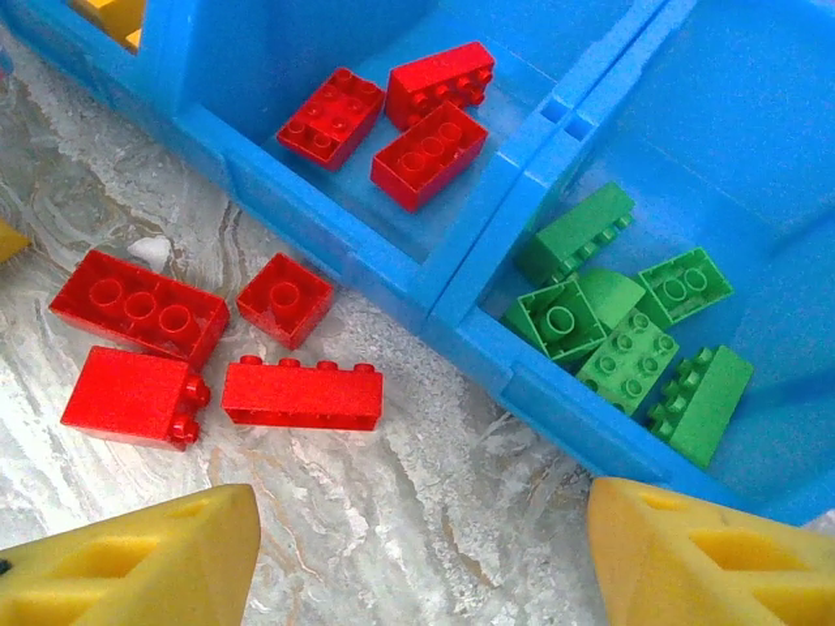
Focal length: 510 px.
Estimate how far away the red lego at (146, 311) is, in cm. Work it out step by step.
Real size ≈ 6.7 cm
Opposite edges: (68, 282), (219, 338)
Size in pixels = √((219 − 68)² + (338 − 282)²) = 161 px
Depth = focal length × real size / size in pixels = 510 × 6.7 / 161 = 21.2 cm
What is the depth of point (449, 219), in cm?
28.8
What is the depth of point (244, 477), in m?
0.220
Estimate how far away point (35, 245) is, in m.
0.244
